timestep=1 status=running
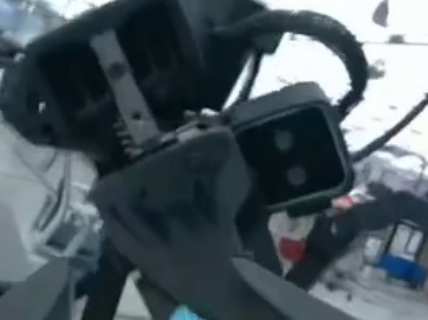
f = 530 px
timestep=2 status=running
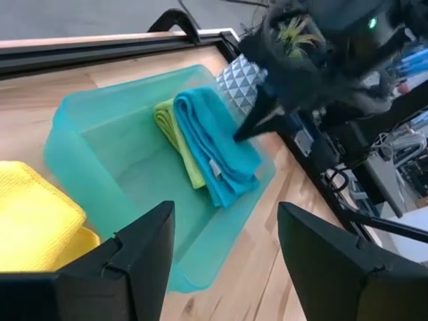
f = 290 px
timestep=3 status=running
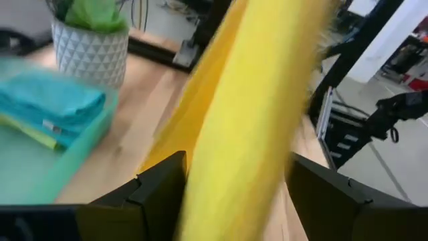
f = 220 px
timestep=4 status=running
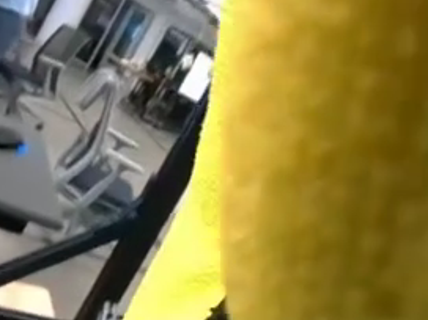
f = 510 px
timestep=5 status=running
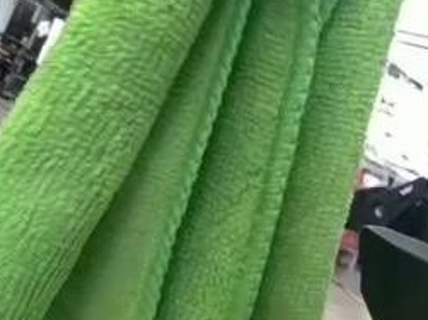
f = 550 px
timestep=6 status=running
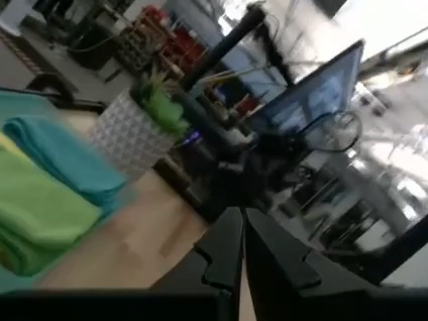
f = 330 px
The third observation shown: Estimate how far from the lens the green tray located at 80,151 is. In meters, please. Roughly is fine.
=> 0.31
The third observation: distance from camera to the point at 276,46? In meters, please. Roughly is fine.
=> 0.08
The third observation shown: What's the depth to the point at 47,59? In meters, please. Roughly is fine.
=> 0.47
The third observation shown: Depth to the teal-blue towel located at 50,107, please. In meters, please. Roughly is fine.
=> 0.31
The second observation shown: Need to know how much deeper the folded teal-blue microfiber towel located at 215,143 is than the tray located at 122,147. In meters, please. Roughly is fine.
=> 0.05
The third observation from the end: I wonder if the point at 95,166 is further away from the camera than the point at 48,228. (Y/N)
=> Y
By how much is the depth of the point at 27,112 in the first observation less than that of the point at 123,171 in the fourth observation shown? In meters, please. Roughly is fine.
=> 2.67
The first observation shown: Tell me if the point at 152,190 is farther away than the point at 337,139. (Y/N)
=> N
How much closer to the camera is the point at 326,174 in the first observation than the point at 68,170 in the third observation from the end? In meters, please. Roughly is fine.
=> 2.51
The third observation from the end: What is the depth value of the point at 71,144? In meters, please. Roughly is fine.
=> 2.98
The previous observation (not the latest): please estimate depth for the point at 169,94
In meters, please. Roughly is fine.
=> 0.11
